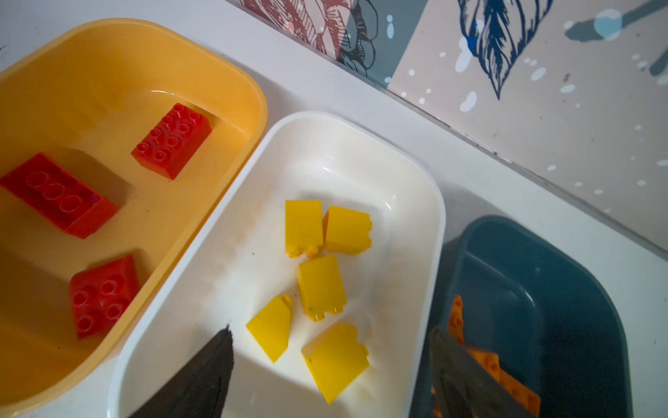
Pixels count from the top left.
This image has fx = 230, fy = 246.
Question: If the teal tray at (578, 289) were dragged vertically to the bottom of the photo, would the bottom-right quarter contain it?
Answer: yes

Question: Panning which way, left or right, would be a mistake if you want the teal tray at (578, 289) centred in the shot?
Answer: left

